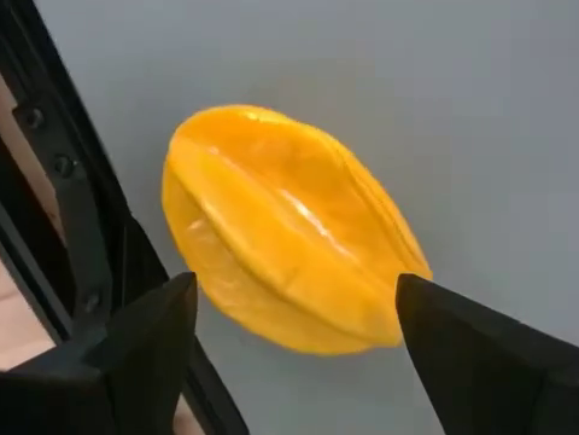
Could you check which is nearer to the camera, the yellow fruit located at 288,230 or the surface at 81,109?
yellow fruit located at 288,230
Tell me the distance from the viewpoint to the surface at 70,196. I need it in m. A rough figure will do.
0.16
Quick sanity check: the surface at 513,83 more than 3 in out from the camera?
yes
